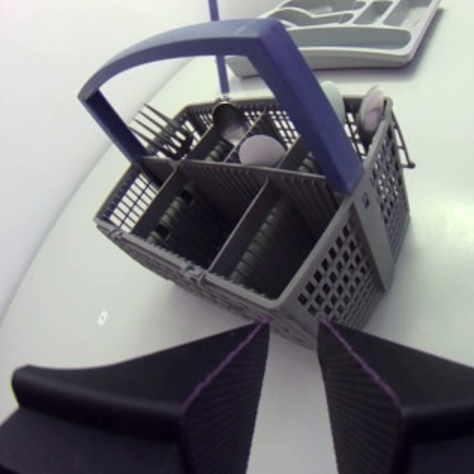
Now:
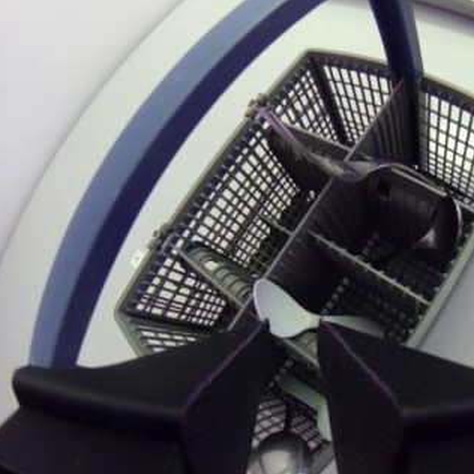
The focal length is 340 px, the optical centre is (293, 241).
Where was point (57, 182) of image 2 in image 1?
[38, 273]
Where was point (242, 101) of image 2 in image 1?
hidden
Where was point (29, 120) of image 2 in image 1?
[12, 219]
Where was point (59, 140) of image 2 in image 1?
[39, 239]
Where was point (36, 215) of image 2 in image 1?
[21, 303]
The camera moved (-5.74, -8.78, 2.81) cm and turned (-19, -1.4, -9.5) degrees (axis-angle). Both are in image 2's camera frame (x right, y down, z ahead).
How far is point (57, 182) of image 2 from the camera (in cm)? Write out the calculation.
Match in image 1: (38, 273)
Lens distortion: too large to triangulate
Depth by eye ≈ 48.0 cm
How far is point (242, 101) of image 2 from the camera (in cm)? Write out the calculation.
Match in image 1: hidden, so can't triangulate
Depth by eye ≈ 37.5 cm
